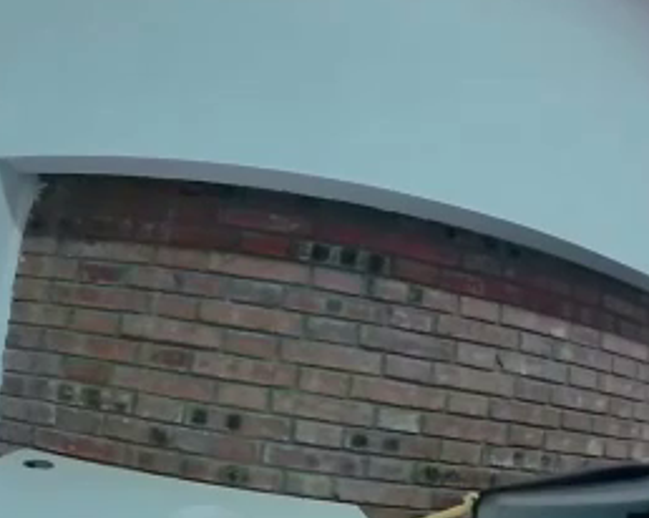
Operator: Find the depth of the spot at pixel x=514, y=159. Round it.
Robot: Roughly 0.88 meters.
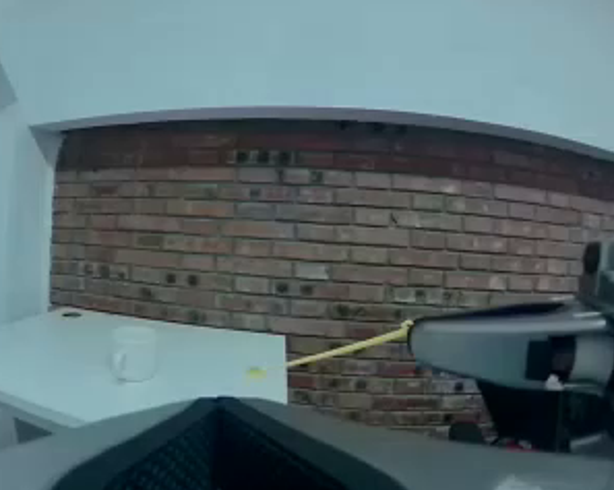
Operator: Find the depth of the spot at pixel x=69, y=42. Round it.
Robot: Roughly 0.73 meters.
